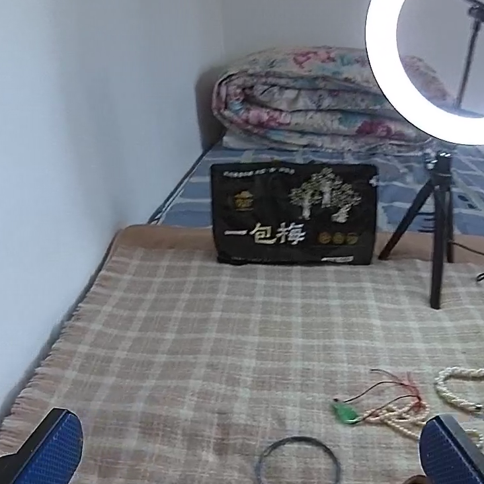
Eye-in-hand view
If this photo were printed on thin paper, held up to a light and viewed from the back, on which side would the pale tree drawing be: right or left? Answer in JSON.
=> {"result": "left"}
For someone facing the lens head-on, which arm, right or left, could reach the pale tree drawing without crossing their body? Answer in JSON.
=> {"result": "left"}
